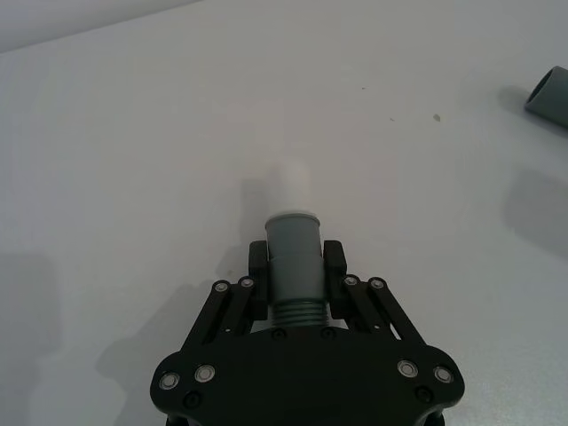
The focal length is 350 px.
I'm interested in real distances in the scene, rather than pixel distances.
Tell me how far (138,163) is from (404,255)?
0.539 feet

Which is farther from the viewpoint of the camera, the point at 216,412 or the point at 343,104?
the point at 343,104

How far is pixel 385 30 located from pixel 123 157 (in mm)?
215

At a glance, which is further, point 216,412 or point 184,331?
point 184,331

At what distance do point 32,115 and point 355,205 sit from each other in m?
0.221

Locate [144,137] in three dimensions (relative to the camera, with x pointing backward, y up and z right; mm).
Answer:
(-225, 50, -90)

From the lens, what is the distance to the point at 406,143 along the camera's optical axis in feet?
0.715

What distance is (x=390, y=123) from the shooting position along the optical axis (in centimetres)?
22.5

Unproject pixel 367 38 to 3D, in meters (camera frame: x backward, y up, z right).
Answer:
(-0.265, 0.134, 0.065)

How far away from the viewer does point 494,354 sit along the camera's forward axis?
0.528 ft

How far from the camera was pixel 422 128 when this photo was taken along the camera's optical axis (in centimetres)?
22.4

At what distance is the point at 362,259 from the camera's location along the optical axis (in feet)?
0.588

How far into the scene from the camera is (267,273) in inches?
6.10

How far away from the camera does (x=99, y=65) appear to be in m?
0.259

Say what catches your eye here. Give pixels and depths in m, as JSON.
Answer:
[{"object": "white-tipped hose", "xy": [293, 238], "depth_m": 0.160}, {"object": "table", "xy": [134, 133], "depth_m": 0.227}]

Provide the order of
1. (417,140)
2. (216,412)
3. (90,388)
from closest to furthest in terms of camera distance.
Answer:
(216,412), (90,388), (417,140)

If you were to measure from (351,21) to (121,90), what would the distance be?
0.184m

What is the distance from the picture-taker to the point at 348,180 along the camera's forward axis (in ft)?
0.668
